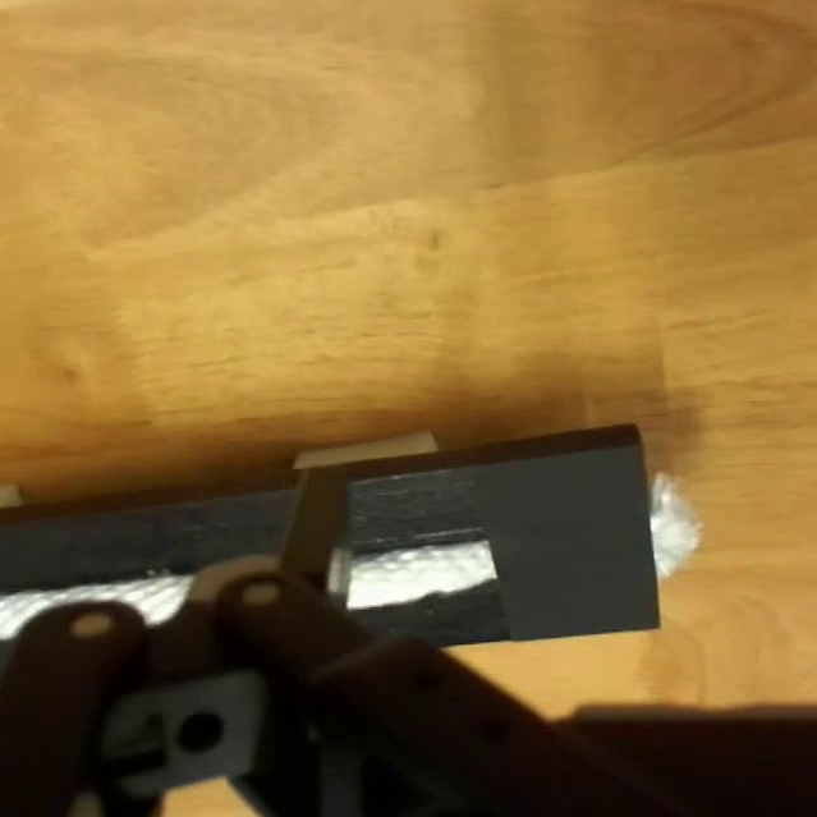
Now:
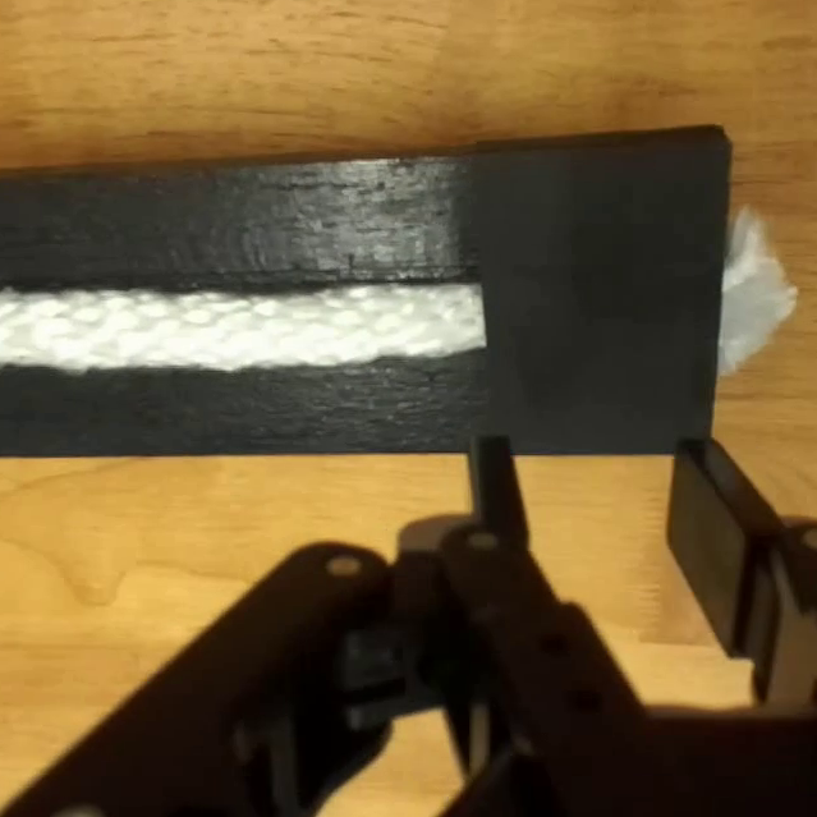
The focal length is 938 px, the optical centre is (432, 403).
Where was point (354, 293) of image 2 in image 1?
[404, 556]
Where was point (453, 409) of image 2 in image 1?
[481, 619]
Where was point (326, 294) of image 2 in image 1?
[384, 559]
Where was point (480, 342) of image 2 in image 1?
[492, 576]
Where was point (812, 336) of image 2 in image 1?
[738, 507]
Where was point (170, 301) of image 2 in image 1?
hidden
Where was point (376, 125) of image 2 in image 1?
[400, 401]
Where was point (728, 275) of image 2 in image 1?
[653, 521]
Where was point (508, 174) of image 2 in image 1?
[497, 477]
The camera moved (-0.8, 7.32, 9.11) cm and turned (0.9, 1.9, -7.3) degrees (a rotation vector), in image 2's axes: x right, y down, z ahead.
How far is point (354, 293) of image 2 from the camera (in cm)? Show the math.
In image 1: (404, 556)
Lens distortion: small
Without the rotation = (404, 556) rotated by (-0.9, -1.9, 7.3) degrees = (353, 565)
Shift in y = 565 − 293 = 272 px
Pixels from centre = 565 − 403 = 162 px
Depth = (focal length × move down − pixels from centre × move ahead) ÷ shift = (938 × 7.32 − 162 × 9.11) ÷ 272 = (6866.16 − 1475.82) ÷ 272 = 5390.34 ÷ 272 = 19.8 cm
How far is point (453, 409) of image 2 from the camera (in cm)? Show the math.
In image 1: (481, 619)
Lens distortion: small
Without the rotation = (481, 619) rotated by (-0.9, -1.9, 7.3) degrees = (421, 637)
Shift in y = 637 − 409 = 228 px
Pixels from centre = 637 − 403 = 234 px
Depth = (focal length × move down − pixels from centre × move ahead) ÷ shift = (938 × 7.32 − 234 × 9.11) ÷ 228 = (6866.16 − 2131.74) ÷ 228 = 4734.42 ÷ 228 = 20.8 cm
